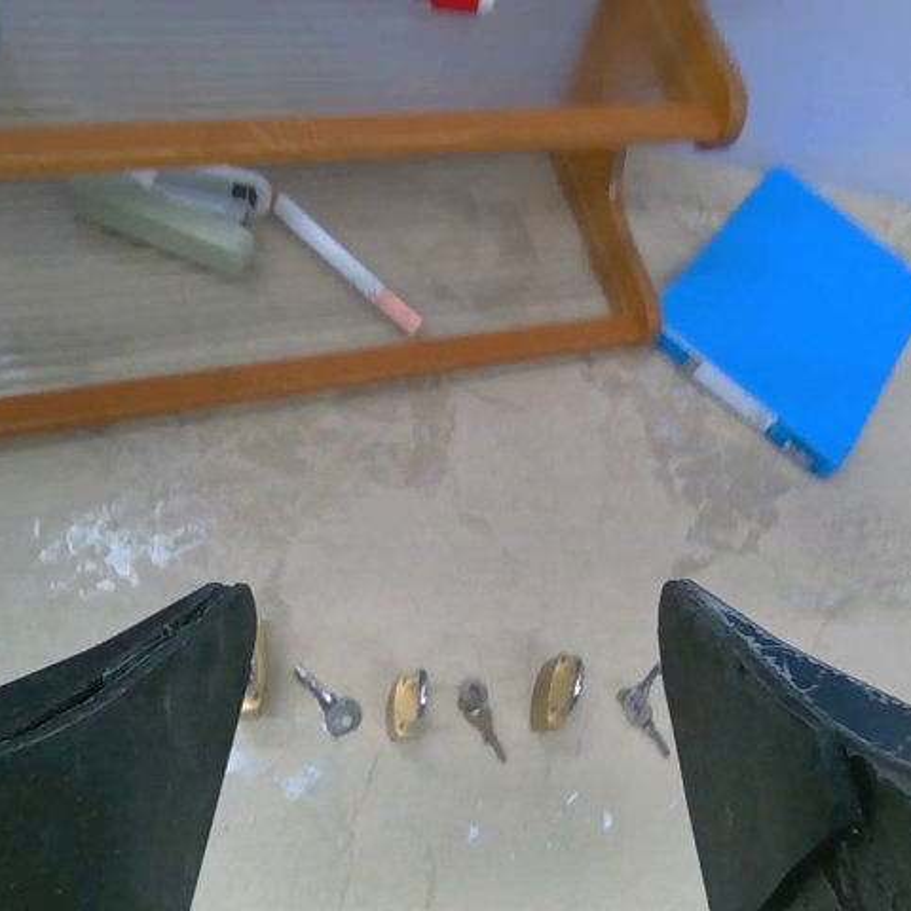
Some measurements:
> Camera view: the small key at pixel (x=340, y=710) left or right of the gripper?
left
> Do you know how far the fingertips are from the brass padlock at pixel (x=558, y=684)? I need it in m. Just the number.
0.281
> Should the jaws be shifted right to match up with the wooden rack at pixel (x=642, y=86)? Answer yes or no.
yes
> Along the approach direction, how far is the wooden rack past the fingertips? I need it in m. Just the number.
0.381
